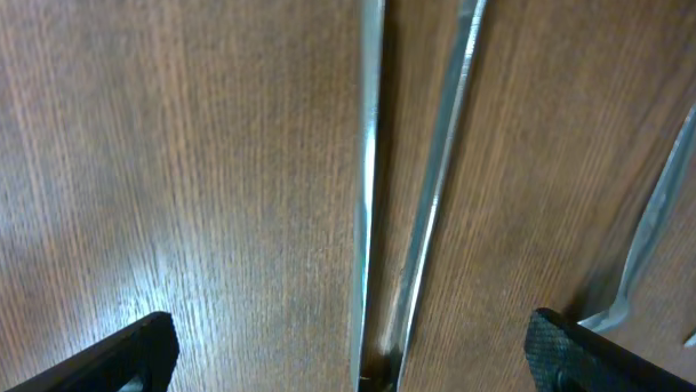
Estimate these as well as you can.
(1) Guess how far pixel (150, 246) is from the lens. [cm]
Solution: Pixel (150, 246) has a depth from the camera of 15.2 cm.
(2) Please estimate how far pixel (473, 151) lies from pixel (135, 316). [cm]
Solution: In the real scene, pixel (473, 151) and pixel (135, 316) are separated by 16.2 cm, point to point.
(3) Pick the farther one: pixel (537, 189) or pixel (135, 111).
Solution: Checking pixel (537, 189) against pixel (135, 111), the farther from the camera turns out to be pixel (537, 189).
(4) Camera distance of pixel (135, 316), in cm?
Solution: Seen from the camera, pixel (135, 316) lies at a depth of 16.5 cm.
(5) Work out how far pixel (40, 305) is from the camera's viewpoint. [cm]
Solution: The camera sees pixel (40, 305) at a depth of 15.9 cm.
